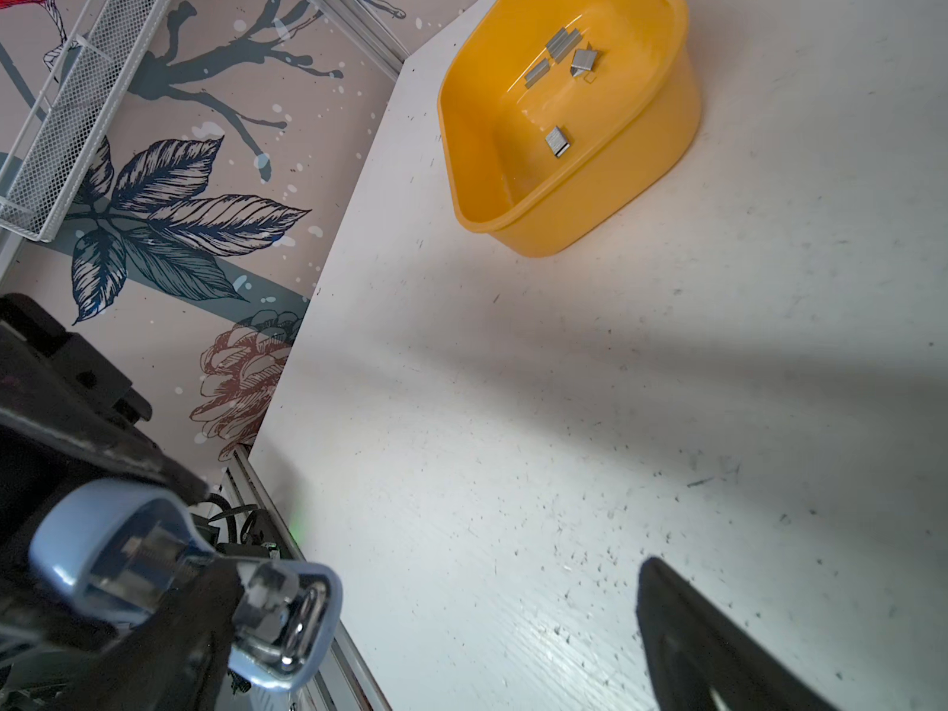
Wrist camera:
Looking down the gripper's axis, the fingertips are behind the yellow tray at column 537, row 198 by 18.5 cm.
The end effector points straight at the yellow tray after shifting 6.1 cm right and 5.6 cm up.
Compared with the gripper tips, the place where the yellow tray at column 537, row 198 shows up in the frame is higher.
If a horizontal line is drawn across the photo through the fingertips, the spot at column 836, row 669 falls below it.
